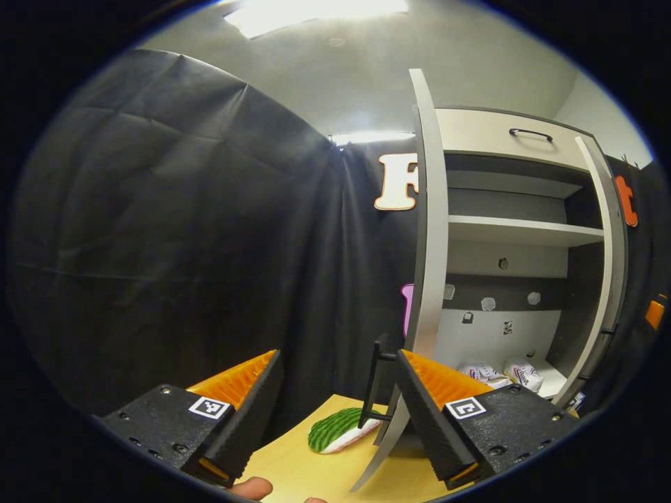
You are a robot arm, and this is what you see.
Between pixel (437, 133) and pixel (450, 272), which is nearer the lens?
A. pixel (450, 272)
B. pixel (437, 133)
B. pixel (437, 133)
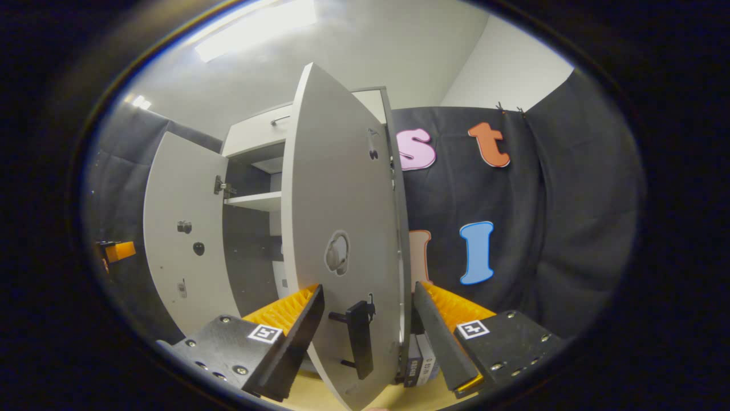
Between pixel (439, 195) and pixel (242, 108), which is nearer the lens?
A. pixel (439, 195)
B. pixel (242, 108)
A. pixel (439, 195)
